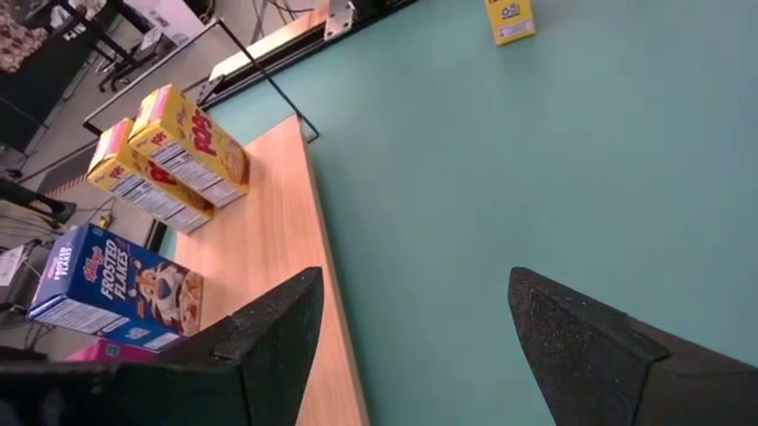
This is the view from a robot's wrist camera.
Prompt: To reach the small blue cardboard cereal box at pixel column 116, row 294 in this image, which way should the yellow box at pixel column 124, row 173 go vertically?
Response: down

Prompt: From the camera's view, does the gripper sit left or right of the yellow box at pixel column 124, row 173?
Response: right

Prompt: In image coordinates, is the end effector's position right of the small blue cardboard cereal box at pixel column 116, row 294?
Response: yes

